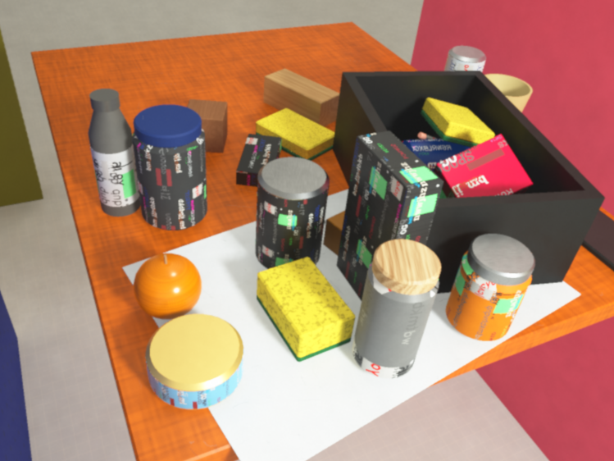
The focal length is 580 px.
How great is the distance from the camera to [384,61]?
3.655 feet

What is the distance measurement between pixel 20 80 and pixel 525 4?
213.3 centimetres

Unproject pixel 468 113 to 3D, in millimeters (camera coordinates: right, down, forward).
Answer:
(216, -156, 774)

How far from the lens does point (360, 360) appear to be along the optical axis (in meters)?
0.54

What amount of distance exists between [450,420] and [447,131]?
85.5 centimetres

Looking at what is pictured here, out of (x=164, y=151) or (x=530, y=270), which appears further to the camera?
(x=164, y=151)

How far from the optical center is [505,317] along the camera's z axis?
0.56 meters

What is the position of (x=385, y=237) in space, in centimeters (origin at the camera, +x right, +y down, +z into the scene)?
(7.3, 0.6, 53.5)

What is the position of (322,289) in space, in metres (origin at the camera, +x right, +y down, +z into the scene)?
(0.015, 0.058, 0.567)

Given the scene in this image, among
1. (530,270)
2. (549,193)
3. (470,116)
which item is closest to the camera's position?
(530,270)

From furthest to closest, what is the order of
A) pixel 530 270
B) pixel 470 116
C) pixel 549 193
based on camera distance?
1. pixel 470 116
2. pixel 549 193
3. pixel 530 270

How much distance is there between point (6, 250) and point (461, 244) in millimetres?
1468

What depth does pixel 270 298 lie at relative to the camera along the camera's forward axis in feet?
1.85

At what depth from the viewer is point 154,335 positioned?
0.51 m

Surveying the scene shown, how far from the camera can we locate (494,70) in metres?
1.17

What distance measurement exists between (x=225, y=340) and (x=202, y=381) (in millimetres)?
46

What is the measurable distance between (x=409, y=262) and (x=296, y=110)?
0.49 metres

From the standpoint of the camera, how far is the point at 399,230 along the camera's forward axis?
51.3 cm

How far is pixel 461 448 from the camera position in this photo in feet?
4.21

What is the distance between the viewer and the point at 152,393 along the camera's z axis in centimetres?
50.6

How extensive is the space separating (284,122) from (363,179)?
1.079 feet

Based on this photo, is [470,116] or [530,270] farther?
[470,116]
